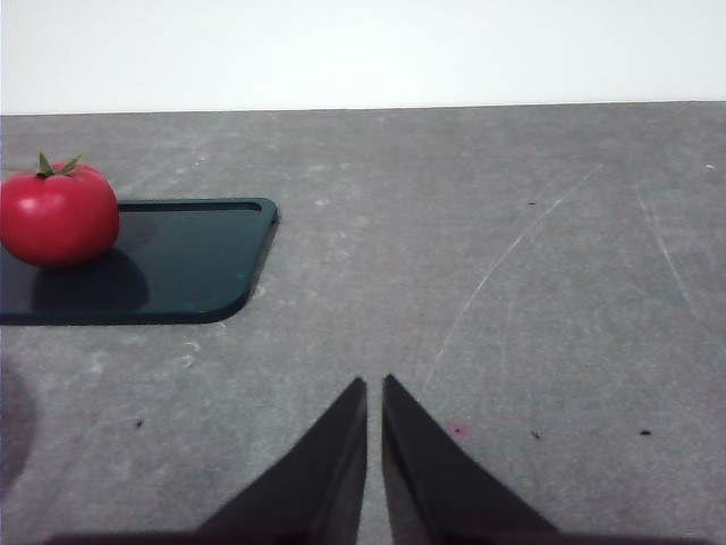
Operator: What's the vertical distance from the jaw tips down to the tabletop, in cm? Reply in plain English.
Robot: The drop is 11.2 cm.
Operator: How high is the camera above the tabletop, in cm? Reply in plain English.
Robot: It's 20.6 cm up.
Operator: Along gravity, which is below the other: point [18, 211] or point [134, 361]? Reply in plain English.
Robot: It's point [134, 361].
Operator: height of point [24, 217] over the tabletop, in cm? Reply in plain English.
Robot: It's 5.5 cm up.
